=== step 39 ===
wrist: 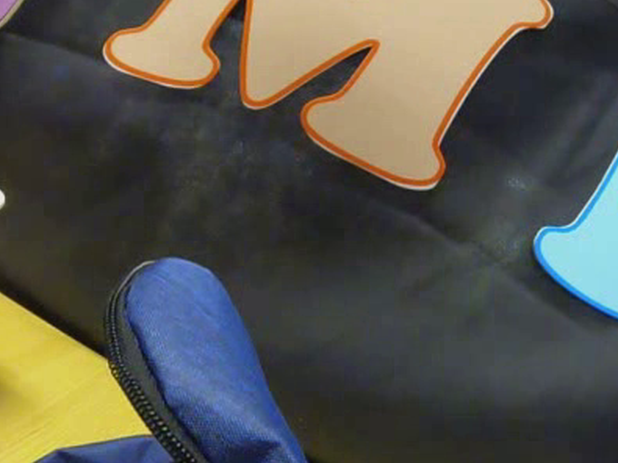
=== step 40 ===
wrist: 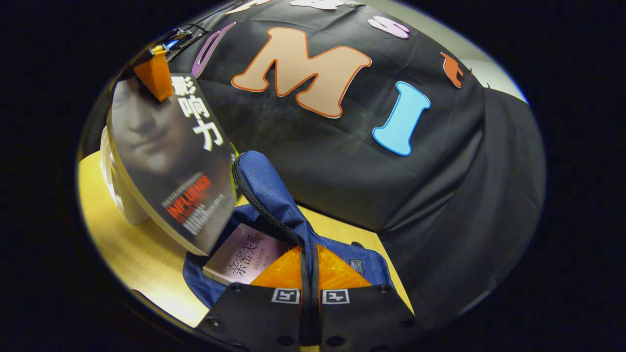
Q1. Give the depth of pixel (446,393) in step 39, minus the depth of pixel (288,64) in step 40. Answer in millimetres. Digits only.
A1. 151

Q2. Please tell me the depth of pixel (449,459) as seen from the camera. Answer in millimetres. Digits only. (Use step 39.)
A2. 501

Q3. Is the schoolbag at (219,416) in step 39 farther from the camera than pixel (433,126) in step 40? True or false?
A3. false

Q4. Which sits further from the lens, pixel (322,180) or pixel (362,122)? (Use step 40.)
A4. pixel (322,180)

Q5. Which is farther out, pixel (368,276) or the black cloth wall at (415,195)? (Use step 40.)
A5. black cloth wall at (415,195)

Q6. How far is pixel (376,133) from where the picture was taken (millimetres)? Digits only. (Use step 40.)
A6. 461

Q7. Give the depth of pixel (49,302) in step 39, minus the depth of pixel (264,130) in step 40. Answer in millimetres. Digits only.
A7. 90

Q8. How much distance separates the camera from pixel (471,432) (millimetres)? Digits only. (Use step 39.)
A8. 497

